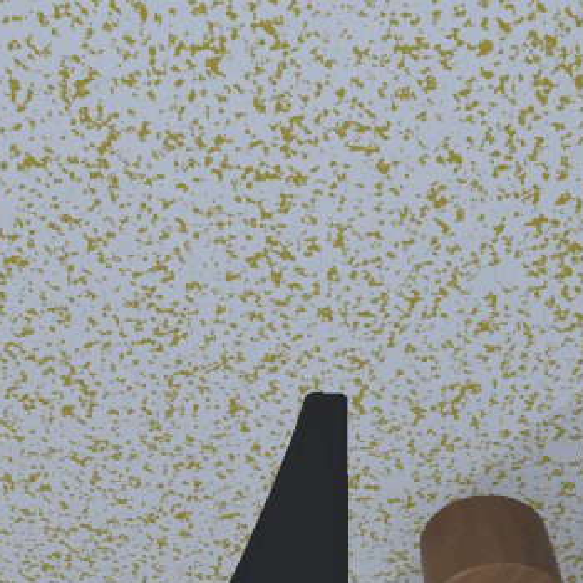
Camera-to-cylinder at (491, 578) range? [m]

0.161

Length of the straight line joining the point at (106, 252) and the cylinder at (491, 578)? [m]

0.109

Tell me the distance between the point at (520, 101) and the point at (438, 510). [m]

0.102

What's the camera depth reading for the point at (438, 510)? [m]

0.181

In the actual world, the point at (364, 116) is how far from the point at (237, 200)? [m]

0.030

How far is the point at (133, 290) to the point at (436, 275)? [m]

0.063

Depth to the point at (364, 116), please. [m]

0.135

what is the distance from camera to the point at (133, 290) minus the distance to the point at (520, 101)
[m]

0.026

